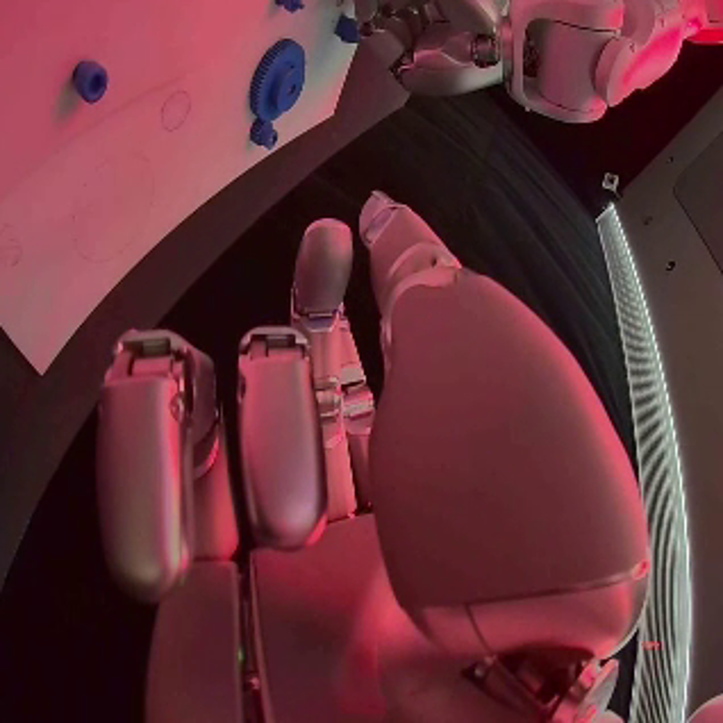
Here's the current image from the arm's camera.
Input: depth from camera for the surface at 289,62
In mm, please. Roughly is fine. Spell it out.
Output: one hundred ninety-three millimetres
Input: Measure the straight-line distance from the surface at 278,128 to the surface at 183,289. In mm, please. Roughly is fine. Spell it out.
Output: one hundred sixty-three millimetres
Input: Say which is more distant from the camera: the surface at 183,289 or the surface at 267,194.
Output: the surface at 267,194
Input: What is the distance between the camera and the surface at 278,128 in mm? Roughly is fine. Spell it out.
Output: two hundred sixty-seven millimetres
Input: what is distance of the surface at 660,469 to the camera
In mm, please. Roughly is fine. Spell it out.
Output: eight hundred seventy-four millimetres
